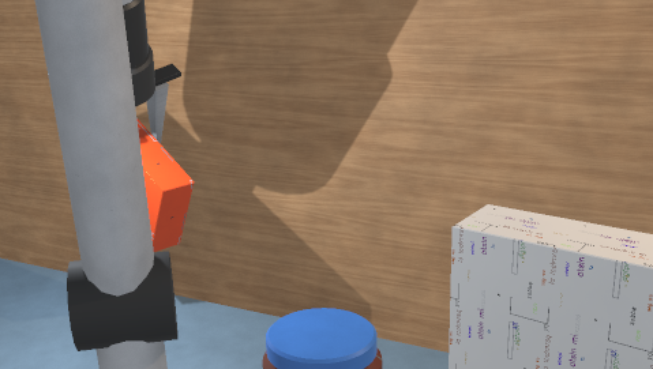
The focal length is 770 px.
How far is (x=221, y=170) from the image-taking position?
3.405 ft

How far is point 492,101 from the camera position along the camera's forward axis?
0.85 meters

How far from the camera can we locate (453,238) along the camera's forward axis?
0.56 meters

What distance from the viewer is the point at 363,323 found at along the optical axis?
51.9 cm

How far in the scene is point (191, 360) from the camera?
2.439ft

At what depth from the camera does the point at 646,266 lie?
0.48m

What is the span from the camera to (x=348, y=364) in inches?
18.89

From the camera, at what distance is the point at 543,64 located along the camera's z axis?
819 mm

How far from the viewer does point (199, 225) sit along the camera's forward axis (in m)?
1.08
